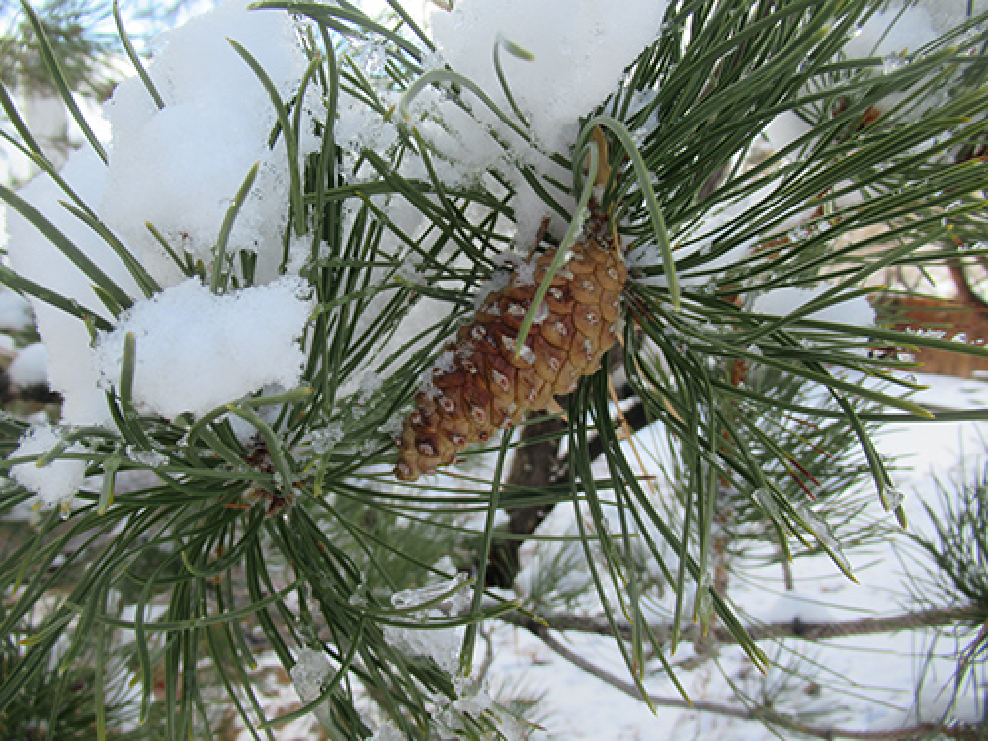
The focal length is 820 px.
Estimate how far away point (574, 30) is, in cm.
18.1
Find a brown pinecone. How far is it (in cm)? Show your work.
Pixel: (524, 376)
Edges: (396, 471), (619, 255)
Size in the image = √((619 - 396)² + (471 - 255)²) = 310 px
True size ≈ 7.5 cm
Distance = focal length · true size / size in the image = 820 · 7.5 / 310 = 19.8 cm
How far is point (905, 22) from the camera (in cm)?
27.1
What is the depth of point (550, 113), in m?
0.189
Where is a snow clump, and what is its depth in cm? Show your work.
Pixel: (208, 344)
Edges: (97, 368), (307, 321)
Size in the image = √((307 - 97)² + (368 - 321)²) = 215 px
True size ≈ 4.4 cm
Distance = focal length · true size / size in the image = 820 · 4.4 / 215 = 16.8 cm
